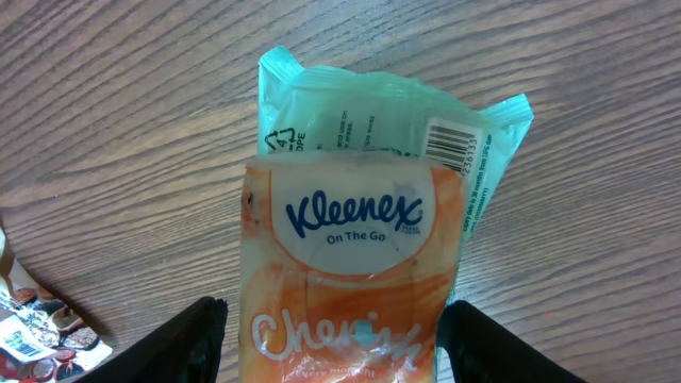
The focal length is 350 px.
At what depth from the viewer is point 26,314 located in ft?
0.80

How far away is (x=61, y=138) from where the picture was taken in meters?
0.22

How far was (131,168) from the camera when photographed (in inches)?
8.77

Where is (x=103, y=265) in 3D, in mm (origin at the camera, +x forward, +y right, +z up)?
(248, -170, -55)

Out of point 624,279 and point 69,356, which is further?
point 69,356

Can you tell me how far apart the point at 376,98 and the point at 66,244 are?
0.26m

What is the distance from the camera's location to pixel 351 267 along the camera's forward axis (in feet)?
0.26

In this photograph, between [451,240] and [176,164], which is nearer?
[451,240]

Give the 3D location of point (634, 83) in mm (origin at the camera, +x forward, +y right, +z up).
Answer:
(179, 155, 56)

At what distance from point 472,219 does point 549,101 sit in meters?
0.13

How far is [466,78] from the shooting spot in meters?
0.19

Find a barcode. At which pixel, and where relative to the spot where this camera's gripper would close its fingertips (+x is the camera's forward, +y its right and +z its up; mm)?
(452,138), offset (3, 33, 49)

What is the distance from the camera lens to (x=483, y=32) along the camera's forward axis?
0.588 ft

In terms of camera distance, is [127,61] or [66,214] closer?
[127,61]

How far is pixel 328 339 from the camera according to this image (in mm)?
84

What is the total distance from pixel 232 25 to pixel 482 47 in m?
0.14

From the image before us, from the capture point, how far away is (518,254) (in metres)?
0.21

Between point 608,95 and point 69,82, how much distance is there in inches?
12.21
